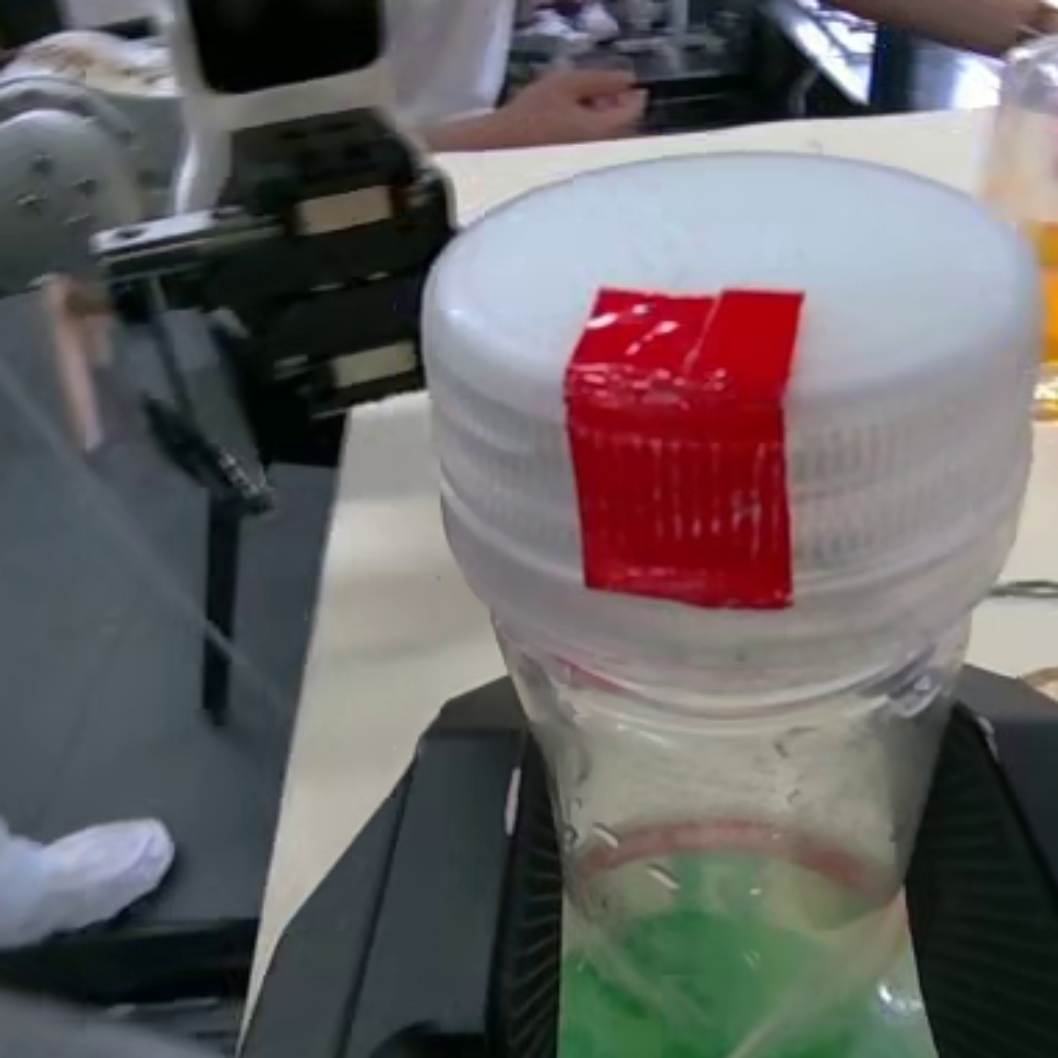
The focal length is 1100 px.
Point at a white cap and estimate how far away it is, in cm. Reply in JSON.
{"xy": [909, 414], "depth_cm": 5.7}
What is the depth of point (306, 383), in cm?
25.3
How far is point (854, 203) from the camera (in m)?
0.072
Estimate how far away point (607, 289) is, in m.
0.064
